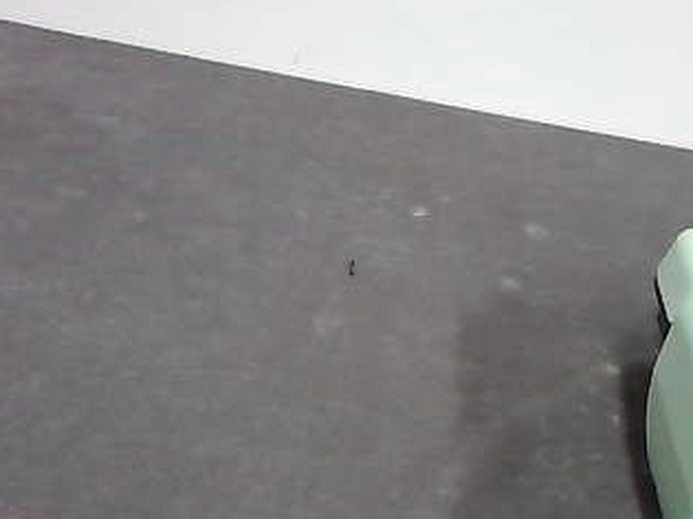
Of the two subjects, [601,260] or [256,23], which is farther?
[256,23]

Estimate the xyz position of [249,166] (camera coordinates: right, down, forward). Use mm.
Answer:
(-52, -50, 565)

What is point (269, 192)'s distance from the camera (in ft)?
1.76

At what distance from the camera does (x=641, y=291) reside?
0.49 m

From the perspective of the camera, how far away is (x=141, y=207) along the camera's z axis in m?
0.50

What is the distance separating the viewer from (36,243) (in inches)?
17.81

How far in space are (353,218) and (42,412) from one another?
0.709 ft

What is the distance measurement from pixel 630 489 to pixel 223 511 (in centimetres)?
14.2

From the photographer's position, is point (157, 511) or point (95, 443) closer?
point (157, 511)

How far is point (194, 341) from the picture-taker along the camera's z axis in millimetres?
395

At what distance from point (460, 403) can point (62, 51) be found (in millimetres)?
434

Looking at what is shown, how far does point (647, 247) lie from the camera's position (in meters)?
0.54

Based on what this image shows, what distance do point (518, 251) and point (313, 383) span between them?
0.567 ft

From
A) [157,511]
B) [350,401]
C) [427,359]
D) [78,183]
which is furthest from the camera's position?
[78,183]

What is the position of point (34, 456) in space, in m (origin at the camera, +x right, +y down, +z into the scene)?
(-0.097, 0.062, 0.324)

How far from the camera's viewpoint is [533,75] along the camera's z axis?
704 millimetres

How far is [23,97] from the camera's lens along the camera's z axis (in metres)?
0.61

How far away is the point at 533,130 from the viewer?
69.6 centimetres

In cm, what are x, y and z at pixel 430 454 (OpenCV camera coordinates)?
(2.9, 6.8, 34.7)

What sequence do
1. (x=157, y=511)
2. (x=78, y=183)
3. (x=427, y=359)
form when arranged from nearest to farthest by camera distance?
(x=157, y=511)
(x=427, y=359)
(x=78, y=183)

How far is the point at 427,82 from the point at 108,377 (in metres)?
0.41

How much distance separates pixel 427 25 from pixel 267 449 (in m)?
0.43

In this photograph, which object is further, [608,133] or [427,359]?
[608,133]
